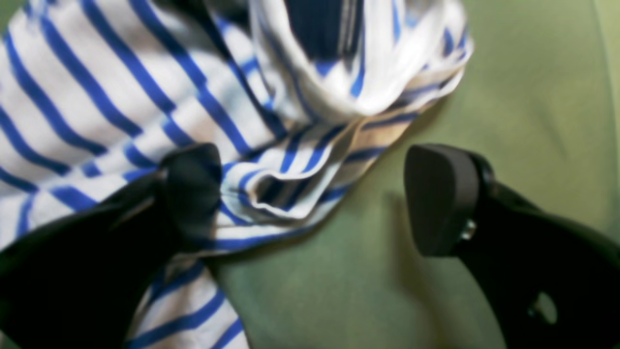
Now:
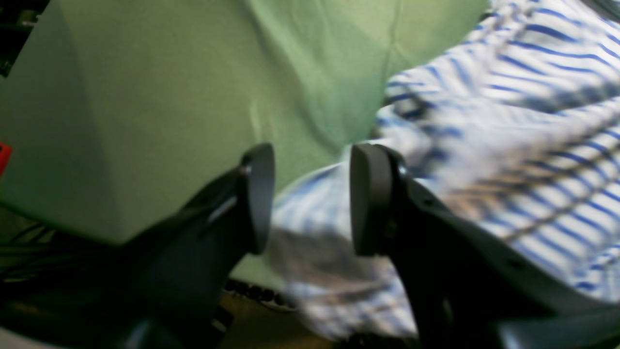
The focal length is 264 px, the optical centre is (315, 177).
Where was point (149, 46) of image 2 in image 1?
out of view
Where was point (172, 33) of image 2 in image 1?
out of view
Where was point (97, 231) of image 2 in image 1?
out of view
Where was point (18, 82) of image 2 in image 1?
out of view
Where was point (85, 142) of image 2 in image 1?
out of view
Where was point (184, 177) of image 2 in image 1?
out of view
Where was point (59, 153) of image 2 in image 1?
out of view
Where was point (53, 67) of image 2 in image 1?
out of view
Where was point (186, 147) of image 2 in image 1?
out of view
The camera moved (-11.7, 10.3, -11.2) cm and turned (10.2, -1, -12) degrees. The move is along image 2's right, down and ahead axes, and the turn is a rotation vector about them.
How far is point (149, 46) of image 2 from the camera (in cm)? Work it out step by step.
In image 1: out of view, so can't triangulate
Depth ~ 24.6 cm
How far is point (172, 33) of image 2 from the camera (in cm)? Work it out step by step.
In image 1: out of view, so can't triangulate
Depth ~ 25.0 cm
